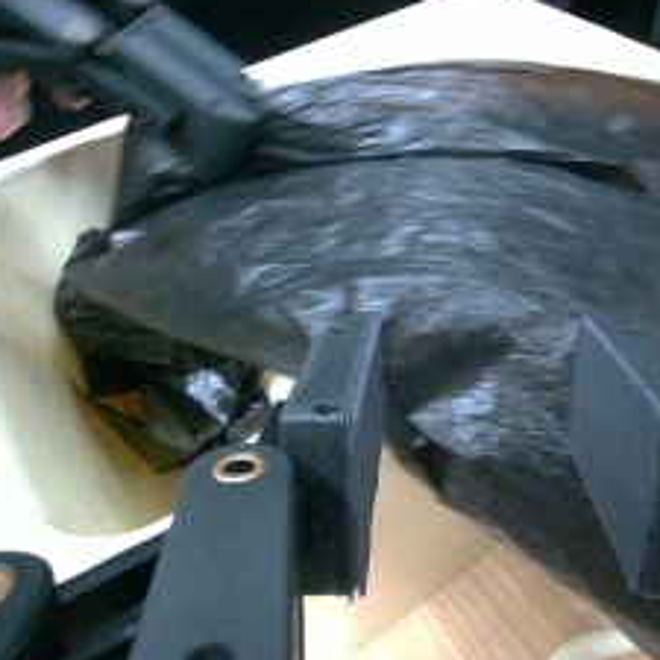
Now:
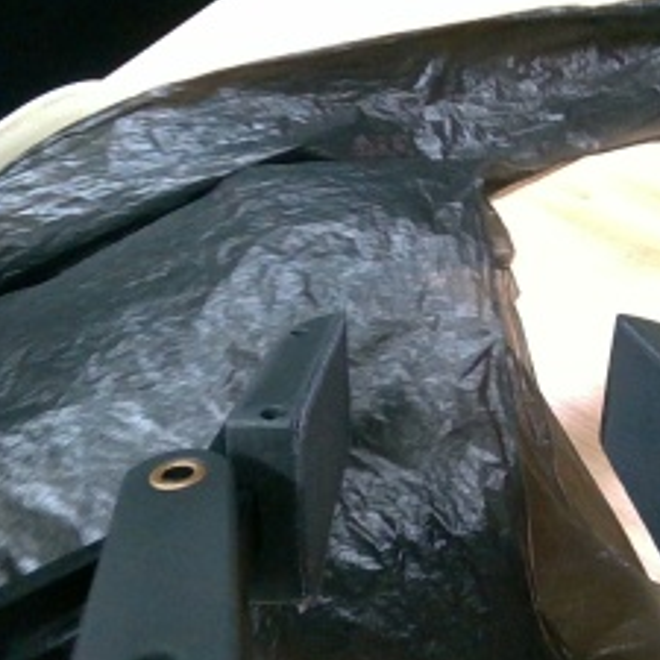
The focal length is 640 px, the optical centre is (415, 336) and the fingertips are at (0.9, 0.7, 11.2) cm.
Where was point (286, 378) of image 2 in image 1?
[636, 278]
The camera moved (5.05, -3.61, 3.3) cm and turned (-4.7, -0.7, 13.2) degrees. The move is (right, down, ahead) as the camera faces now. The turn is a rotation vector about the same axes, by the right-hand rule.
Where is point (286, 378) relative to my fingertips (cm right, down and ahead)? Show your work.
Same point in image 1: (636, 278)
Lens distortion: small
With the camera's turn undone = (636, 278) rotated by (4.7, 0.7, -13.2) degrees = (622, 174)
Shift in x = 622 − 286 = 336 px
Pixels from centre = 622 − 415 = 207 px
Depth = (focal length × move right − pixels from centre × move ahead) / shift = (640 × 5.05 − 207 × 3.3) / 336 = (3232 − 683.1) / 336 = 2548.9 / 336 = 7.6 cm
Right of the camera = (x − centre x) × depth / focal length = (286 − 415) × 7.6 / 640 = -1.5 cm
Down from the camera = (y − centre y) × depth / focal length = (378 − 336) × 7.6 / 640 = 0.5 cm
Offset = (right, down, depth) − fingertips = (-1.5, 0.5, 7.6) − (0.9, 0.7, 11.2) = (-2.4, -0.2, -3.6) cm
Between the fingers? maybe
